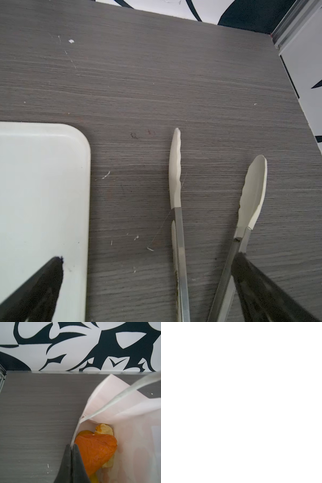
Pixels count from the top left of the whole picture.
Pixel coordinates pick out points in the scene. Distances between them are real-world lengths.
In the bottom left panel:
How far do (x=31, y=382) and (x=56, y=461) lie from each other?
33.8 cm

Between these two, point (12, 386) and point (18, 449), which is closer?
point (18, 449)

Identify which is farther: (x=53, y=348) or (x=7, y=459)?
(x=53, y=348)

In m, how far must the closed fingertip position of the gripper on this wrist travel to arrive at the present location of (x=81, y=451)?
0.06

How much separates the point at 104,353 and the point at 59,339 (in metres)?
0.21

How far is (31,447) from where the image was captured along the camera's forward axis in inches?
12.37

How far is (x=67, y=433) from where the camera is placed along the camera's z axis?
34.8 centimetres

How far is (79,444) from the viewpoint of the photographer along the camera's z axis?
15.9cm

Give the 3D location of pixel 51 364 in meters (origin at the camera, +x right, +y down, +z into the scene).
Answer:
(-0.149, -0.184, 0.439)

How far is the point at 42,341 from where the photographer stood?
338mm

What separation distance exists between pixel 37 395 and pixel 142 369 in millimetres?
570

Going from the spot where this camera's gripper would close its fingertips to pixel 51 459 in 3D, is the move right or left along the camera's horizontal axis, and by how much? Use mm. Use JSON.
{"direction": "left", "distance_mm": 92}

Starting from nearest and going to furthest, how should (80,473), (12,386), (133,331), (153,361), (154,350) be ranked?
(80,473), (133,331), (12,386), (154,350), (153,361)

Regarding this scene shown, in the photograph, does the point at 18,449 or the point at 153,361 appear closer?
the point at 18,449

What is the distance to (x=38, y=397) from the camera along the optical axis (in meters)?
0.39

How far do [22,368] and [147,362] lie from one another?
0.66 metres

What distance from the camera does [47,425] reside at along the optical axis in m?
0.35

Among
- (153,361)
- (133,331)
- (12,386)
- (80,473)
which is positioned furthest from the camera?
(153,361)

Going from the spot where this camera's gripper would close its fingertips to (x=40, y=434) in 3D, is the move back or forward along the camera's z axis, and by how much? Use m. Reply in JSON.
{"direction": "forward", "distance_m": 0.239}

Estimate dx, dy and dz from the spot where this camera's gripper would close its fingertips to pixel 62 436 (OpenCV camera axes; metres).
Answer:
(-0.058, 0.074, 0.246)

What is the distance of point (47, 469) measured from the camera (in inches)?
11.74

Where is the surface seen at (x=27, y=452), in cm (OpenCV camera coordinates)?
(-19.1, 16.6, 30.7)

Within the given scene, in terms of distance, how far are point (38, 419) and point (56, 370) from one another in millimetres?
266

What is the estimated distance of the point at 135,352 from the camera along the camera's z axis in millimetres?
432

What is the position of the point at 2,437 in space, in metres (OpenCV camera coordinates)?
(-0.294, 0.124, 0.311)

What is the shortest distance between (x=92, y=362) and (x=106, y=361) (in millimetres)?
66

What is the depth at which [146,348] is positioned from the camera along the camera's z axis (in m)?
0.42
